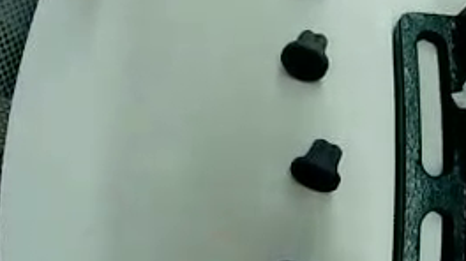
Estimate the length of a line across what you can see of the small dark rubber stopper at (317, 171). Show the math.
Actual size ≈ 1.9 cm
Endpoints: (304, 185), (340, 149)
Size in the image = √((340 - 304)² + (185 - 149)²) = 51 px
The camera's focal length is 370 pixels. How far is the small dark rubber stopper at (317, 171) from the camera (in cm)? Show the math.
Distance = focal length × actual size / size in the image = 370 × 1.9 / 51 = 13.8 cm
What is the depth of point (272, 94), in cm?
15.2
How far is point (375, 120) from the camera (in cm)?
14.7
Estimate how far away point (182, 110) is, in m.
0.15
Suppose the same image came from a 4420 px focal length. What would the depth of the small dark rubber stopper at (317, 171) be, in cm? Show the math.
Distance = focal length × actual size / size in the image = 4420 × 1.9 / 51 = 164.7 cm
